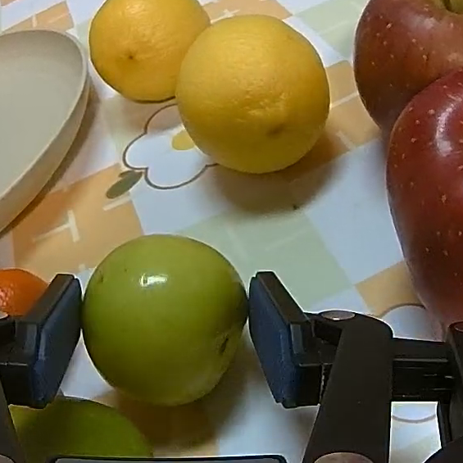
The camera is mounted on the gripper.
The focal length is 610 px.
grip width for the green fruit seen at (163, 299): 0.038 metres
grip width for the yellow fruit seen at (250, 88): 0.056 metres
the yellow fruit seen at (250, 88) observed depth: 0.200 metres
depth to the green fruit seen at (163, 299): 0.130 metres
